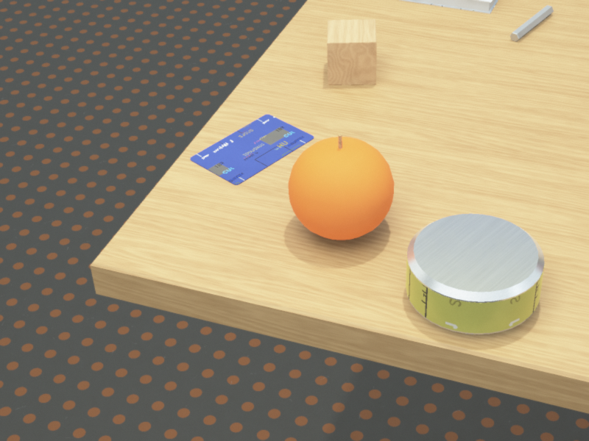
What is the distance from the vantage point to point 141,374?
1937 mm

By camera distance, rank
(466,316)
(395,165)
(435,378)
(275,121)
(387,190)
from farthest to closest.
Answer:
(435,378) > (275,121) > (395,165) > (387,190) > (466,316)

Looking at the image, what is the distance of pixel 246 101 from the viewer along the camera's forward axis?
875mm

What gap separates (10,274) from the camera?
7.151ft

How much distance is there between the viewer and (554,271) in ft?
2.261

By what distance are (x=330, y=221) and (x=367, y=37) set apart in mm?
238

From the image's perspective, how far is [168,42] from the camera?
2.958 metres

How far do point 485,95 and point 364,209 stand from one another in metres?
0.233

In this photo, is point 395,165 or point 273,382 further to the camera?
point 273,382

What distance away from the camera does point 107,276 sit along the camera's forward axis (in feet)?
2.353

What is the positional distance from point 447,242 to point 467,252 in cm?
1.5

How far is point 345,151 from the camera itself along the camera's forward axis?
0.692 metres

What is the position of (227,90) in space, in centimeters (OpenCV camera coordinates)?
(-17.4, -33.8, 273.4)

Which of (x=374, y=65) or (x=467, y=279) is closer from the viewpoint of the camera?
(x=467, y=279)

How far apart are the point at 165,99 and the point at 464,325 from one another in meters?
2.153

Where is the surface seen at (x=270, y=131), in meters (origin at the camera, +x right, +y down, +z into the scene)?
(-0.019, -0.071, 0.835)

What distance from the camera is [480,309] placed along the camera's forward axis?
24.70 inches
